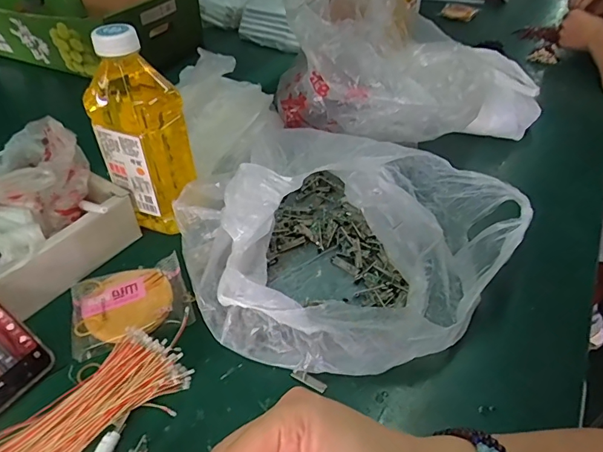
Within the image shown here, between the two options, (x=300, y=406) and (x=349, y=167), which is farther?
(x=349, y=167)

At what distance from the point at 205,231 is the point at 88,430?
0.222 meters

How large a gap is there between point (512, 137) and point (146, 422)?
2.077 ft

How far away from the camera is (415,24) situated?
71.0 centimetres

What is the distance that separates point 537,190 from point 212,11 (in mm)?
841

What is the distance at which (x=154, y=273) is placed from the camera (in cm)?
46.6

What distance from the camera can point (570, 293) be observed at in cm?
49.3

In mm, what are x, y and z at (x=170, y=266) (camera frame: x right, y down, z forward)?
(-141, 44, 481)

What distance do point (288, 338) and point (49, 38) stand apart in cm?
77.7

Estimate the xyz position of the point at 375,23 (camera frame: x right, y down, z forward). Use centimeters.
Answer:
(10.4, -28.7, 63.0)

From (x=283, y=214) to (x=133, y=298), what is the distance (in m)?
0.199

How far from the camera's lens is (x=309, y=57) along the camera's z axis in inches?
23.41

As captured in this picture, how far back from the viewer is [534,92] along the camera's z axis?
606 millimetres

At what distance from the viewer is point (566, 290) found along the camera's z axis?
0.492m

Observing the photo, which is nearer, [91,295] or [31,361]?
[31,361]

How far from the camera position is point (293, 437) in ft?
0.636

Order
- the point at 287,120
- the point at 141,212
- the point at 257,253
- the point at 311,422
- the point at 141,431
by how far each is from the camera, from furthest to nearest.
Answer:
1. the point at 287,120
2. the point at 141,212
3. the point at 257,253
4. the point at 141,431
5. the point at 311,422

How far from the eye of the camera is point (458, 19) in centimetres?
111.5

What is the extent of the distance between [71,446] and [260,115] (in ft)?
1.442

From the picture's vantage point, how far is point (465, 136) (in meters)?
0.718

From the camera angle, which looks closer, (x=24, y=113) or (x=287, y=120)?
(x=287, y=120)

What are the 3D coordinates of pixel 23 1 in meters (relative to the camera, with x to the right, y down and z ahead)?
(-0.646, -0.522, 1.036)

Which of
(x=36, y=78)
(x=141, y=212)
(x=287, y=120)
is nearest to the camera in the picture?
(x=141, y=212)
